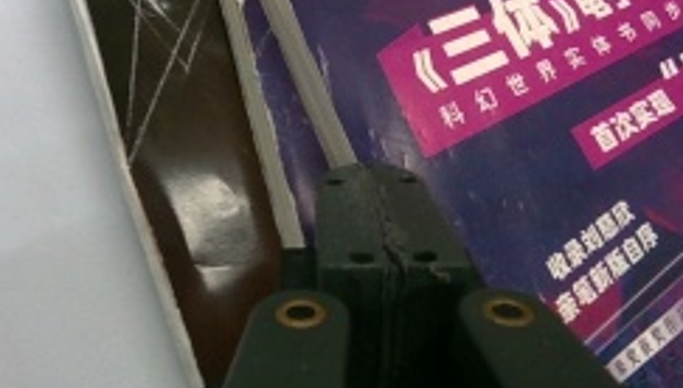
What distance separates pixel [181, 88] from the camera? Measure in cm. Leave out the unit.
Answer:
12.3
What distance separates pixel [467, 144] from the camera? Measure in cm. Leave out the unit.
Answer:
10.7
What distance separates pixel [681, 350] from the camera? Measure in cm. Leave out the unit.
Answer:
10.8
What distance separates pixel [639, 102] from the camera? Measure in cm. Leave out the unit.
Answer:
13.2
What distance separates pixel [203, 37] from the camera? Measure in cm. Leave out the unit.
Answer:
13.0
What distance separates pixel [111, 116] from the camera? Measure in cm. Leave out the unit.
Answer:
11.6
